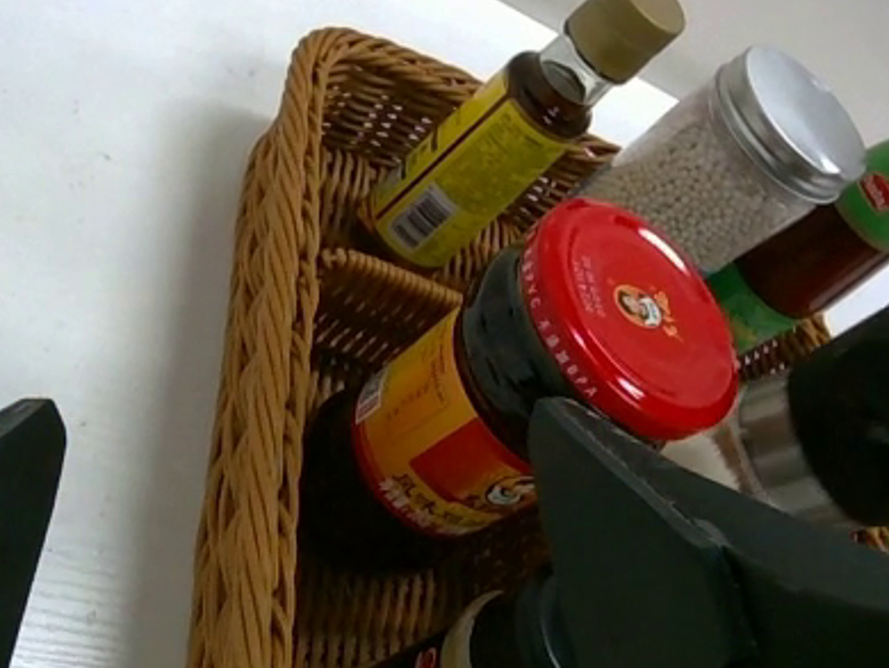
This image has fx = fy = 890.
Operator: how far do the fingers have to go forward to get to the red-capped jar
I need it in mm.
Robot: I'd say 50 millimetres.
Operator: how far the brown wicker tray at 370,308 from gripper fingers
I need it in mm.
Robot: The brown wicker tray is 169 millimetres away.
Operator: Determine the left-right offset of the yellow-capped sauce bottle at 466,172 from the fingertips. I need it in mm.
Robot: Just about 58 millimetres right.
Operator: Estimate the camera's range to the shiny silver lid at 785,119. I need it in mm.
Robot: Roughly 286 millimetres.
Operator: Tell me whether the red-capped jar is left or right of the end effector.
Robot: Should be right.
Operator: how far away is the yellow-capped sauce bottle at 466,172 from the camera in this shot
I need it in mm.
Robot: 327 millimetres, roughly.
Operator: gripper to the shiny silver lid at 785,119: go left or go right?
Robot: Right, as far as I can tell.
